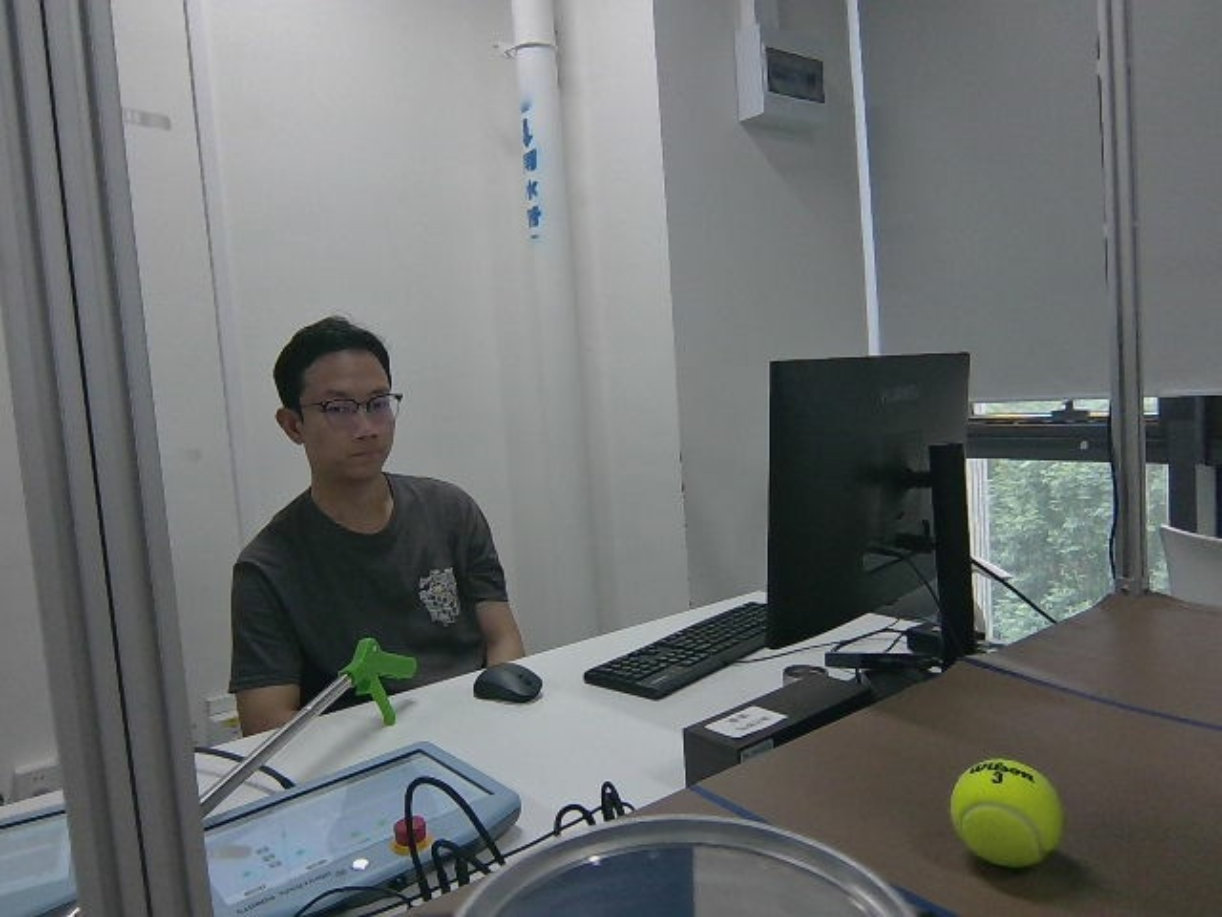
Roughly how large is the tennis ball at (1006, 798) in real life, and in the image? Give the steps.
True size ≈ 6.7 cm
Edge pixels: (1006, 759), (1006, 866)
Size in pixels = 866 - 759 = 107 px
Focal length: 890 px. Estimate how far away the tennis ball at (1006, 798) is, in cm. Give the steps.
Depth = focal length * true size / size in pixels = 890 * 6.7 / 107 = 55.7 cm
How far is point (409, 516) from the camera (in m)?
1.559
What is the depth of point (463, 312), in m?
2.643
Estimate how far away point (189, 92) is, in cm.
222.6
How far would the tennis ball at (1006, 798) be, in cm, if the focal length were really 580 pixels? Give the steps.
Depth = focal length * true size / size in pixels = 580 * 6.7 / 107 = 36.3 cm
